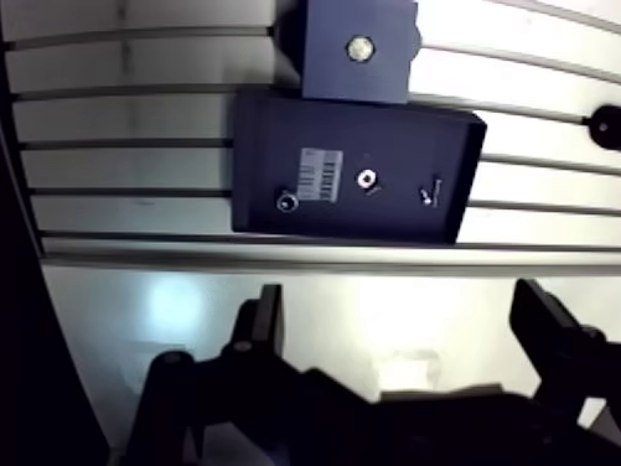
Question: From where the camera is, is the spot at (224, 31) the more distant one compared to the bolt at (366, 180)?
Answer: no

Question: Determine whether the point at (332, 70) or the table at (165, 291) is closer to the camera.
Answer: the point at (332, 70)

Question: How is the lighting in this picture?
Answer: Harsh and uneven, with overexposed bright patches

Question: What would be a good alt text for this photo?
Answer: A dark tray holding a few small metal parts sits on a pale grooved surface, with black gripper fingers in the foreground.

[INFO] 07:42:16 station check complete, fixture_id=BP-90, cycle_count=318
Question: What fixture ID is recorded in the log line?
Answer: BP-90

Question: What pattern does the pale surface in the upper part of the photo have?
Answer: Long parallel dark grooves

